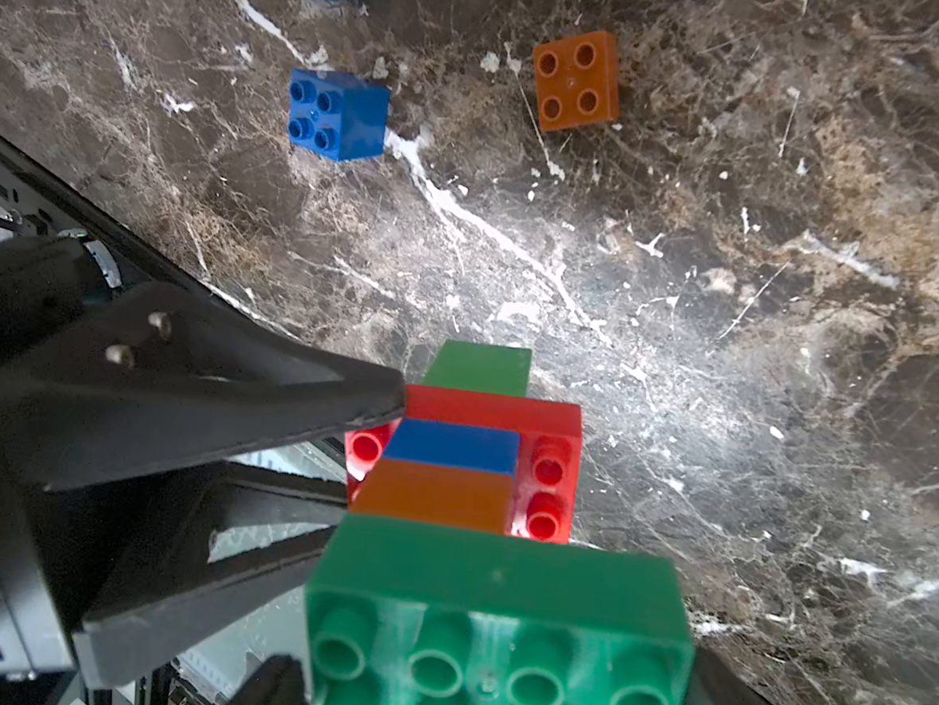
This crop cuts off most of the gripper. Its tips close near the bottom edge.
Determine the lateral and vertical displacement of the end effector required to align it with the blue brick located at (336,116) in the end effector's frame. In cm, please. Move the gripper 7.7 centimetres to the left and 7.6 centimetres up.
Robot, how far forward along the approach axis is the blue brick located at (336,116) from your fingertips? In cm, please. 22.2 centimetres more.
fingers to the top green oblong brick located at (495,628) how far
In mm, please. 16 millimetres away.
